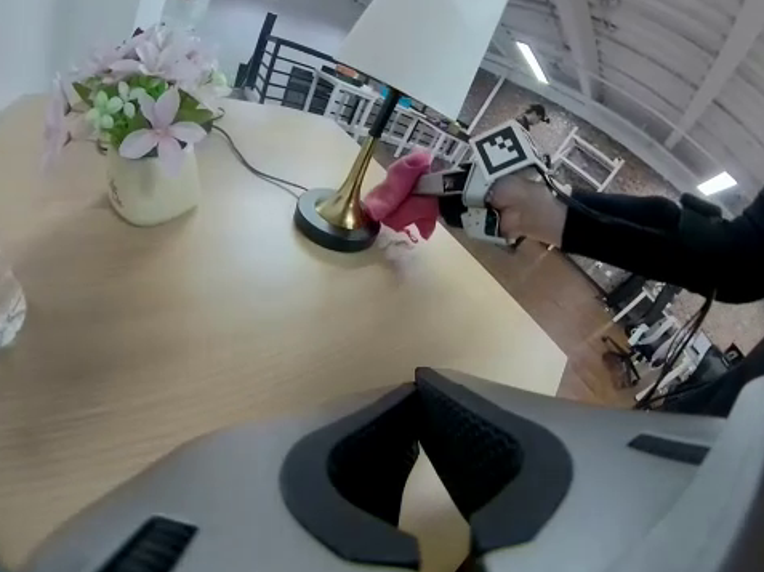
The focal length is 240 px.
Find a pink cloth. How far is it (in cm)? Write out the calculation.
Location: (391, 204)
Opposite edges: (395, 230), (417, 151)
Span in pixels = sqrt((417 - 395)^2 + (230 - 151)^2) = 82 px
True span ≈ 13.1 cm
Distance = focal length * true span / span in pixels = 240 * 13.1 / 82 = 38.3 cm
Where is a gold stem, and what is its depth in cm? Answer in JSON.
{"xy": [341, 209], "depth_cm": 32.9}
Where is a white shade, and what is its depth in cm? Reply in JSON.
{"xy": [423, 36], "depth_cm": 19.6}
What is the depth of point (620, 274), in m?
3.388
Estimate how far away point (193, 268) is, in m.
0.190
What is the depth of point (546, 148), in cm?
380.9
